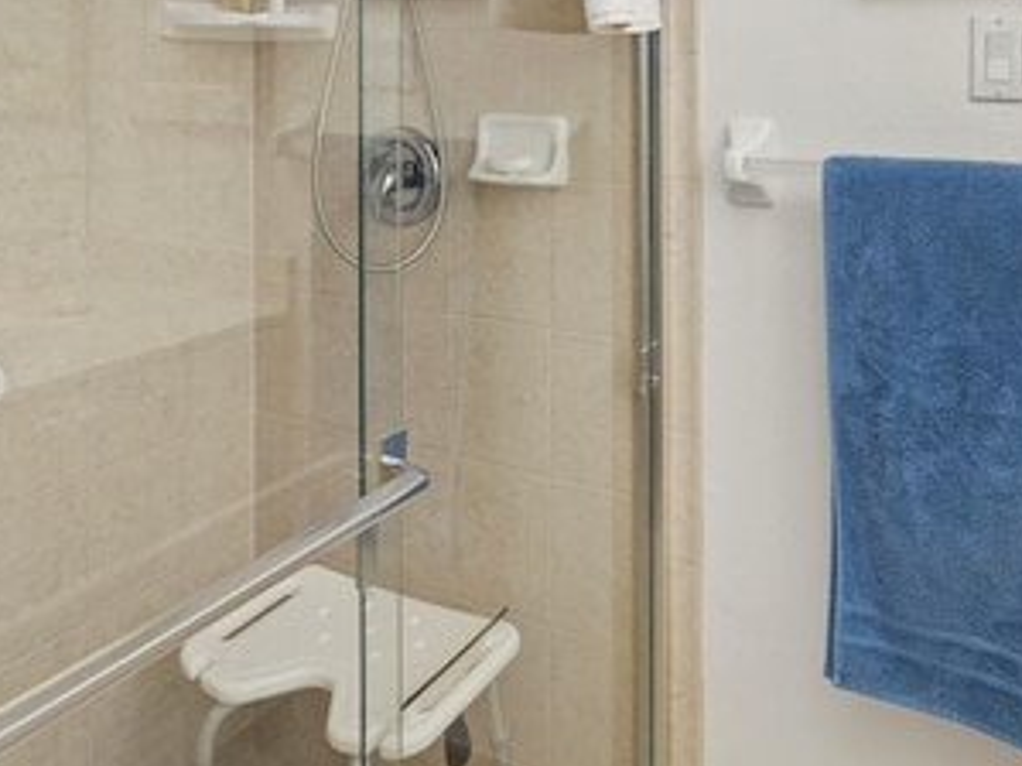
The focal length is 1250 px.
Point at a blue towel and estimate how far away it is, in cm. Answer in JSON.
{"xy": [986, 446], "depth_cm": 141.3}
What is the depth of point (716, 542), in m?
1.695
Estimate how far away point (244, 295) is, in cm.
137.7
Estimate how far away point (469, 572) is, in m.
1.430
